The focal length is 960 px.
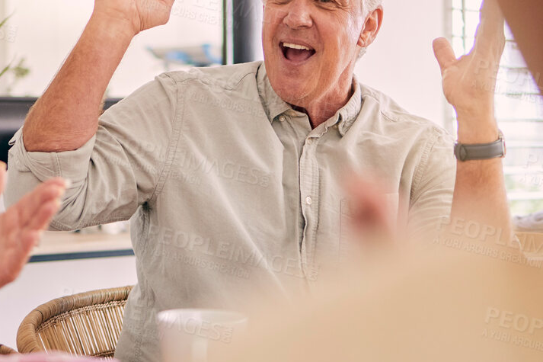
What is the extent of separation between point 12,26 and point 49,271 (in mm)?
558

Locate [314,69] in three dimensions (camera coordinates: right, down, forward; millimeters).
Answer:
(71, -190, 1654)

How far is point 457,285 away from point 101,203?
49.7 inches

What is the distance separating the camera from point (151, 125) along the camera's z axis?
1585 millimetres

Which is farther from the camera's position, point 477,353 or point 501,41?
point 501,41

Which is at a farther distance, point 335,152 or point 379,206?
point 335,152

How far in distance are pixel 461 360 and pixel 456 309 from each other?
14 millimetres

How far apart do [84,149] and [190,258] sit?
24 centimetres

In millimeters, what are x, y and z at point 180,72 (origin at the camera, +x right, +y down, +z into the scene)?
(-162, -191, 1685)

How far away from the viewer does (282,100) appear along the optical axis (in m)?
1.66

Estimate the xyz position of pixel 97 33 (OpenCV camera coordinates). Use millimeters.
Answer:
(-269, -228, 1470)

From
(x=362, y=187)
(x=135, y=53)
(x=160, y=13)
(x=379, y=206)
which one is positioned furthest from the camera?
(x=135, y=53)

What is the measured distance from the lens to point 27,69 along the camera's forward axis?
6.94ft

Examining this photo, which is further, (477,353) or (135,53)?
(135,53)

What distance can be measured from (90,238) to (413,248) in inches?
73.7

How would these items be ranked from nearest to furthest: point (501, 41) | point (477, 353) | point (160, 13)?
1. point (477, 353)
2. point (501, 41)
3. point (160, 13)

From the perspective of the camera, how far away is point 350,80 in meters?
1.74

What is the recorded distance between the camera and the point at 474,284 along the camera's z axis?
0.28 m

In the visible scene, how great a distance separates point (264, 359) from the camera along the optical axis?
0.92 ft

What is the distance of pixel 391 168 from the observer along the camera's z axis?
1639 mm

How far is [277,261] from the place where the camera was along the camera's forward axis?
154 centimetres

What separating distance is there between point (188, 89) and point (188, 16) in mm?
768

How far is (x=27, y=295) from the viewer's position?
211 centimetres
